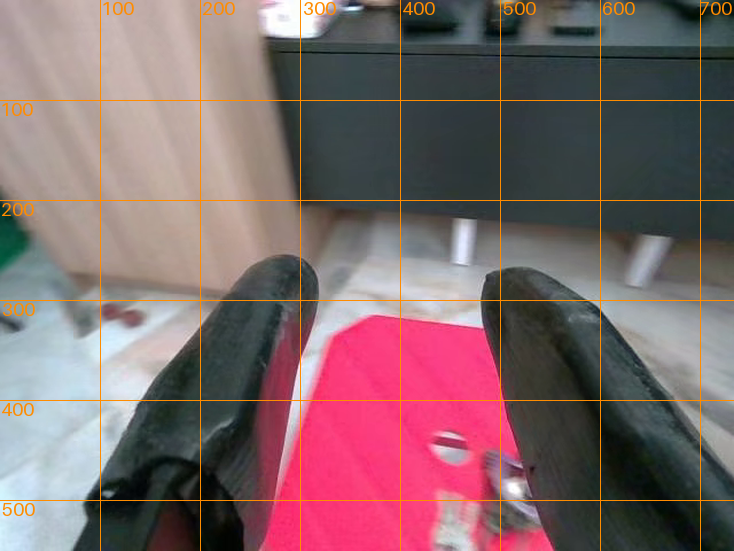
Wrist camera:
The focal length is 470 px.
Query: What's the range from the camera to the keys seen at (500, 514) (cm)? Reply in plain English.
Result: The camera is 32.2 centimeters from the keys seen at (500, 514).
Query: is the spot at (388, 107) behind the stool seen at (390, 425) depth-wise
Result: Yes
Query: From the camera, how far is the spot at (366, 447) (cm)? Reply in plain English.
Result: The depth is 37.5 centimeters.
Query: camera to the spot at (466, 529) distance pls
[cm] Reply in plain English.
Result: It's about 32.0 centimeters away.
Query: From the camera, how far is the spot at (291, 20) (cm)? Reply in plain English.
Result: I'd say 76.1 centimeters.
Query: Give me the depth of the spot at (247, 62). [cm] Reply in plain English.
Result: Approximately 75.4 centimeters.
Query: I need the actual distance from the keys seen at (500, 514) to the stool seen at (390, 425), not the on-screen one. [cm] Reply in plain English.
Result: Roughly 10.8 centimeters in a straight line.
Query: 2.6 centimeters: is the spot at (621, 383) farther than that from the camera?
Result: Yes
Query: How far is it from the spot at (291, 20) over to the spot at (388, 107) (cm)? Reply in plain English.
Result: I'd say 21.4 centimeters.
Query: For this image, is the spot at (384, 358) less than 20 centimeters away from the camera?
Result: No
